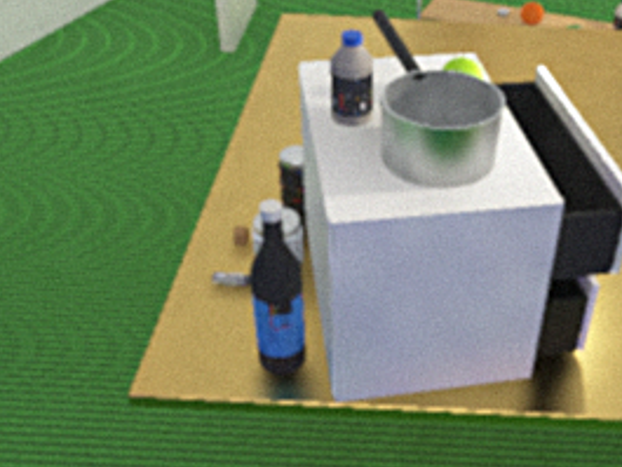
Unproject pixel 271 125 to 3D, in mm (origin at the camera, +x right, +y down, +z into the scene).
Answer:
(-92, -255, 1873)

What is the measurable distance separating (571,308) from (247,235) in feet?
2.071

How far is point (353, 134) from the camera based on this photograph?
1.168m

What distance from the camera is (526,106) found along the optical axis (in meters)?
1.415

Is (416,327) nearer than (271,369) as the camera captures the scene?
Yes

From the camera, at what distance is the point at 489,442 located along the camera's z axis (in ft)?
6.800

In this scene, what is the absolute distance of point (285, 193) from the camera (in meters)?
1.563

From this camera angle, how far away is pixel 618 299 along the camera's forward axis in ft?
4.453

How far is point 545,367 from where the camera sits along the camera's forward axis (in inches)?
48.88

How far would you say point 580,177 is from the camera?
120.5cm

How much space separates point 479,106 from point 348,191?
243 mm

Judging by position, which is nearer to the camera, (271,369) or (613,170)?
(613,170)

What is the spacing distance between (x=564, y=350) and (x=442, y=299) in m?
0.280

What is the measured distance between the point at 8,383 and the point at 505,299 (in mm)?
1682

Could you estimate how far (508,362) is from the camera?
119.9 centimetres

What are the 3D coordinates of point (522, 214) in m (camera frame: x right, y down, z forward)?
(0.280, -0.025, 1.020)
